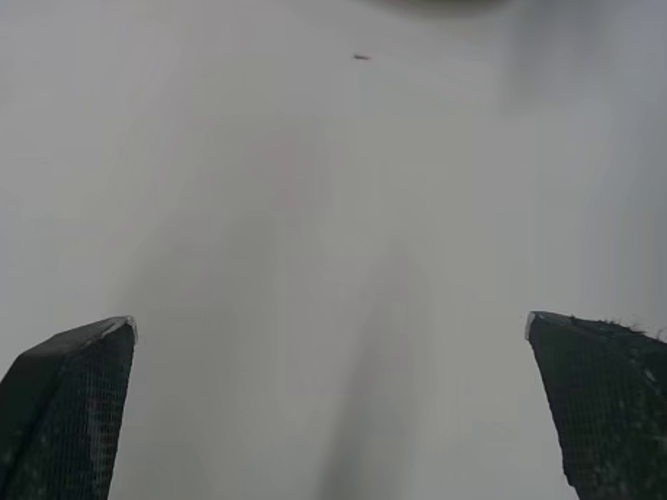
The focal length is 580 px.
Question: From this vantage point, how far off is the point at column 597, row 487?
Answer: around 8.2 centimetres

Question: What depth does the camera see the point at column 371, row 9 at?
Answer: around 27.3 centimetres

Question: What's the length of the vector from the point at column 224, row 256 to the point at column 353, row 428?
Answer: around 6.7 centimetres

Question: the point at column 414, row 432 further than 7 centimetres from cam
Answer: yes

